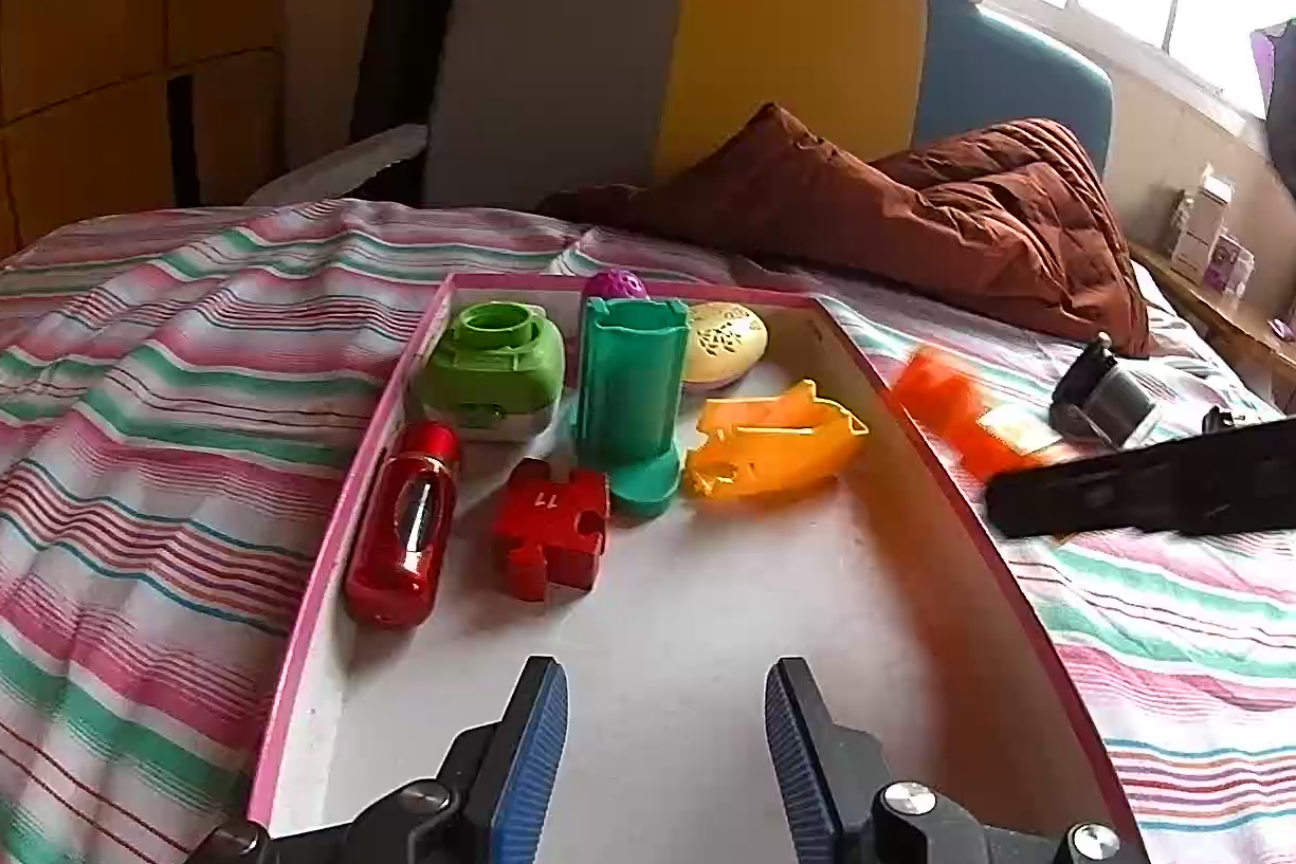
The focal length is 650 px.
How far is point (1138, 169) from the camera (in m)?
1.013
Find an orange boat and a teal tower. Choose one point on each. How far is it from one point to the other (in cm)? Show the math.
Orange boat: pixel (770, 443), depth ≈ 22.0 cm
Teal tower: pixel (627, 394), depth ≈ 21.1 cm
Offset across the image ≈ 5.0 cm
Depth offset = 22.0 - 21.1 = 0.9 cm
Distance = √(offset across the image² + depth offset²) = √(5.0² + 0.9²) = 5.1 cm
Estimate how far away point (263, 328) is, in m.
0.300
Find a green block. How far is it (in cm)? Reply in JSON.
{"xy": [495, 369], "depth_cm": 21.2}
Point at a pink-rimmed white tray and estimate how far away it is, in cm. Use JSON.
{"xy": [679, 607], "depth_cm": 18.7}
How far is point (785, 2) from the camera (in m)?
0.752
